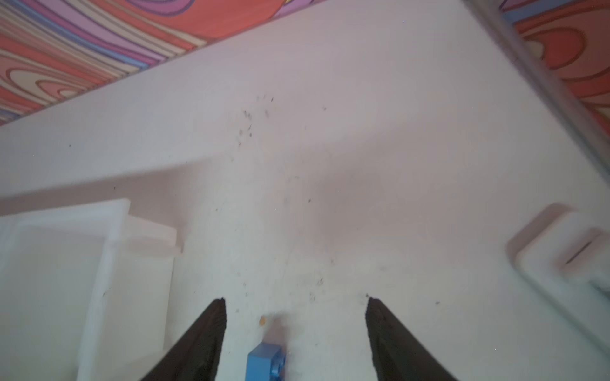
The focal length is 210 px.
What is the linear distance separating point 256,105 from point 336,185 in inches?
5.98

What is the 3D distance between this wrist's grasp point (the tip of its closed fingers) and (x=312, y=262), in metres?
0.116

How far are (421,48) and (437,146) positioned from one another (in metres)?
0.131

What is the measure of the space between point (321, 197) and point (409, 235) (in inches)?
3.48

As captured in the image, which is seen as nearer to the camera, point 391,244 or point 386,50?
point 391,244

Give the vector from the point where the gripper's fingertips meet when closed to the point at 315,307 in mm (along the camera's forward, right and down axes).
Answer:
(100, 21, 50)

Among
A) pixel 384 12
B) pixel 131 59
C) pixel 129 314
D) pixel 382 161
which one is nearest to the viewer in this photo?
pixel 129 314

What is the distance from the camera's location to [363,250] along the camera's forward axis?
0.660 feet

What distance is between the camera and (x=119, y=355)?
0.503ft

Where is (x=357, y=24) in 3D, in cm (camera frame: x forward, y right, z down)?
(30.1, 9.1, -21.8)

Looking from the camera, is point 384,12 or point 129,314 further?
point 384,12

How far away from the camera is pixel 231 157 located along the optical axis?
0.268 metres

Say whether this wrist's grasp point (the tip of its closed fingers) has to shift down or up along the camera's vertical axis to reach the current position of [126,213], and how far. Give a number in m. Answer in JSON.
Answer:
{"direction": "up", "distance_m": 0.032}

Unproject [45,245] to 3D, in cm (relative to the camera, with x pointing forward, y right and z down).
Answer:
(20.2, -23.5, 5.0)

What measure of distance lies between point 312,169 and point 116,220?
0.598ft

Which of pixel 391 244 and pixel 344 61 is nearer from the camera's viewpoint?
pixel 391 244

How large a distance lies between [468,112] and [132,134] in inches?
17.19

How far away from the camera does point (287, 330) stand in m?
0.192

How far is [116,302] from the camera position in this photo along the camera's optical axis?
0.514 ft

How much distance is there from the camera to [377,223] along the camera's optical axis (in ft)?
0.679

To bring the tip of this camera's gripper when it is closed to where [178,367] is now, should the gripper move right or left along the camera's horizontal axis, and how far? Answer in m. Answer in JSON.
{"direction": "left", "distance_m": 0.031}

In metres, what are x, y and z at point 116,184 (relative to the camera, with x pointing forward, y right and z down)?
(0.293, -0.242, -0.006)

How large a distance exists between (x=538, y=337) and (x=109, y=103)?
22.71 inches

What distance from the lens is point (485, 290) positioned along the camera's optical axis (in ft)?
0.566

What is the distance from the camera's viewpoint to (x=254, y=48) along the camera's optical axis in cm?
32.8

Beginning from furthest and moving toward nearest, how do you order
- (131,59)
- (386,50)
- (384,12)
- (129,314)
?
(131,59) > (384,12) > (386,50) > (129,314)

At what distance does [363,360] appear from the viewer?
0.570 ft
